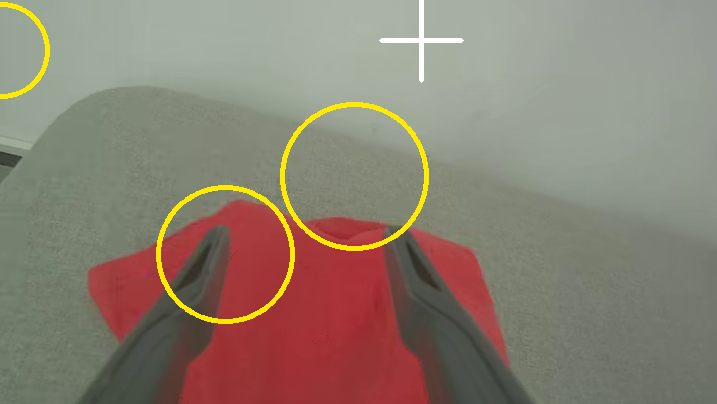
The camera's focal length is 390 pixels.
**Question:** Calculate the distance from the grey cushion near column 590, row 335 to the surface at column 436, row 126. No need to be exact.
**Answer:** 26 cm.

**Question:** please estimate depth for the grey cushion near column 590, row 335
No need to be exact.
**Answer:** 35 cm.

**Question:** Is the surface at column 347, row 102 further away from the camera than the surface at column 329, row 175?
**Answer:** Yes.

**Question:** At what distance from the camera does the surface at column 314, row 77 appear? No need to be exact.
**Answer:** 42 cm.

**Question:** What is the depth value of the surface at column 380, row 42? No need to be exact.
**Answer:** 40 cm.

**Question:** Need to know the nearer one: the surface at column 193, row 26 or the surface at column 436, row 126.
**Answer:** The surface at column 193, row 26.

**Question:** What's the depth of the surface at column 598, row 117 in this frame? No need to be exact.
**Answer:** 49 cm.

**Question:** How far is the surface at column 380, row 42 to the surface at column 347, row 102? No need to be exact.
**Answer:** 8 cm.

